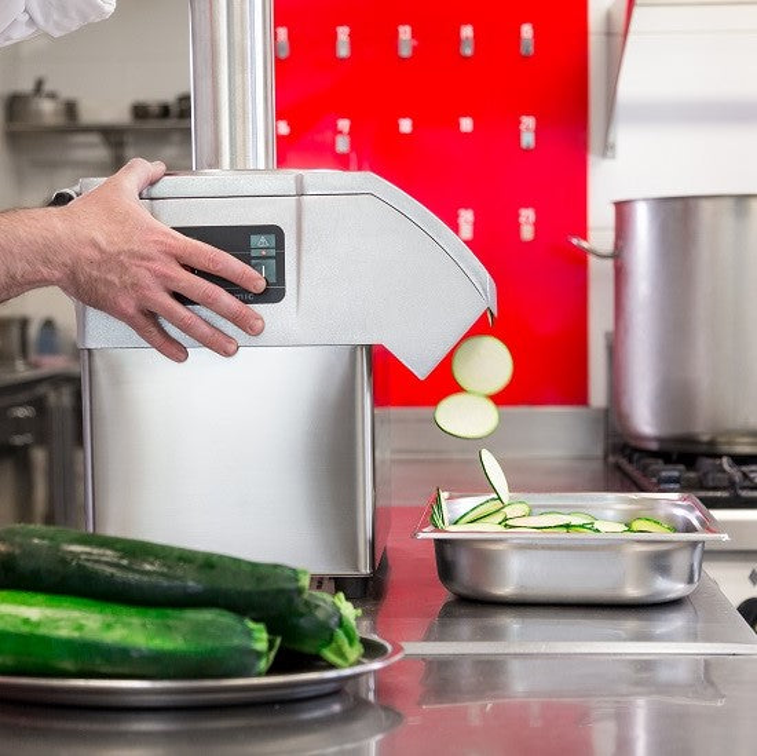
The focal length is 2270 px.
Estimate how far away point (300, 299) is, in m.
2.310
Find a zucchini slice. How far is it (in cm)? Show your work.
Pixel: (482, 365)
Edge pixels: (454, 353), (511, 378)
Size in the image = √((511 - 454)² + (378 - 353)²) = 62 px
Real size ≈ 6.4 cm
Distance from the camera = focal length × real size / size in the image = 2270 × 6.4 / 62 = 234.3 cm
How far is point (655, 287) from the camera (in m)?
3.495
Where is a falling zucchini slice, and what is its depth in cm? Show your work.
Pixel: (467, 415)
Edge pixels: (434, 412), (498, 417)
Size in the image = √((498 - 434)² + (417 - 412)²) = 64 px
Real size ≈ 6.9 cm
Distance from the camera = focal length × real size / size in the image = 2270 × 6.9 / 64 = 244.7 cm
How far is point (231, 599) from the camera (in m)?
1.844
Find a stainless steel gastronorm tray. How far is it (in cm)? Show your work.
Pixel: (578, 551)
Edge pixels: (438, 562), (727, 537)
Size in the image = √((727 - 438)² + (562 - 537)²) = 290 px
Real size ≈ 28.4 cm
Distance from the camera = focal length × real size / size in the image = 2270 × 28.4 / 290 = 222.3 cm
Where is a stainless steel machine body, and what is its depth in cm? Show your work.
Pixel: (281, 382)
Edge pixels: (161, 539), (397, 192)
Size in the image = √((397 - 161)² + (539 - 192)²) = 420 px
Real size ≈ 42.8 cm
Distance from the camera = focal length × real size / size in the image = 2270 × 42.8 / 420 = 231.3 cm
